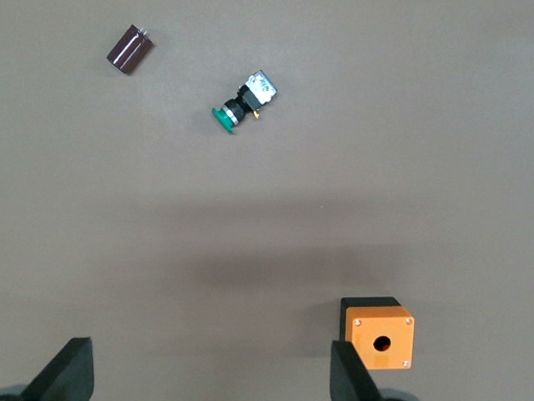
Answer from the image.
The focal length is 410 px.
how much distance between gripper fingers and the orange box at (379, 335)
It's 40.2 centimeters.
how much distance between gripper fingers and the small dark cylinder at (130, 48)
It's 41.6 centimeters.
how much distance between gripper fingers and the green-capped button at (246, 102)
It's 37.3 centimeters.
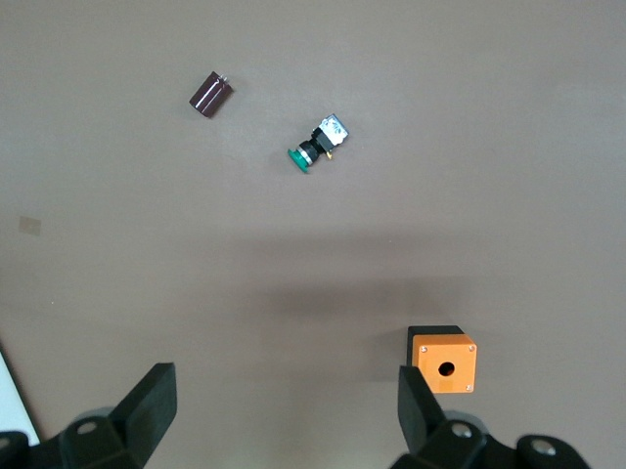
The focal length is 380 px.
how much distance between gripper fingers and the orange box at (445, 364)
It's 41.7 centimeters.
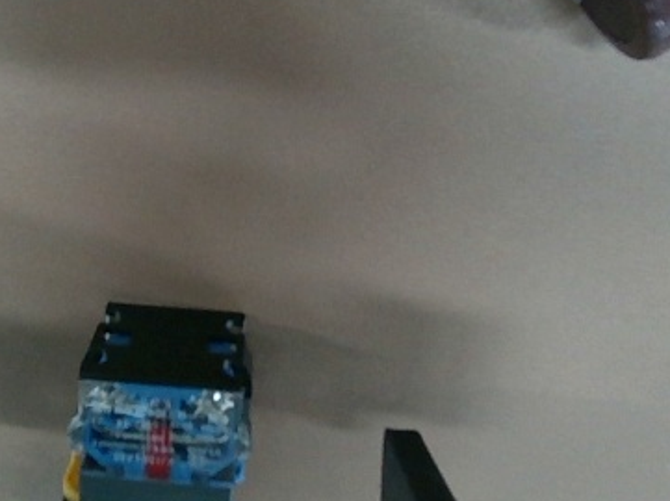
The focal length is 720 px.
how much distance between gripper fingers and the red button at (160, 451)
It's 2.0 centimeters.
